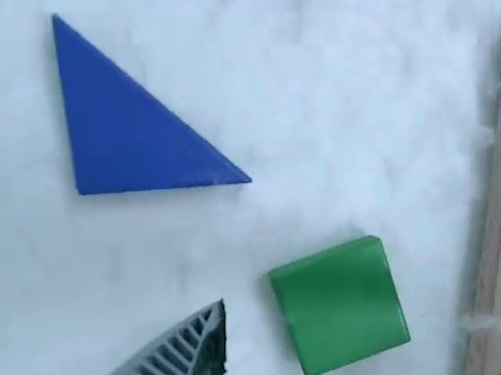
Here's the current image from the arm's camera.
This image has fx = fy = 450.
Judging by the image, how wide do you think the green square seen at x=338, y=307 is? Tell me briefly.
Around 36mm across.
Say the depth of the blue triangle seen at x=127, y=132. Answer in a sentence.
It's about 126mm away.
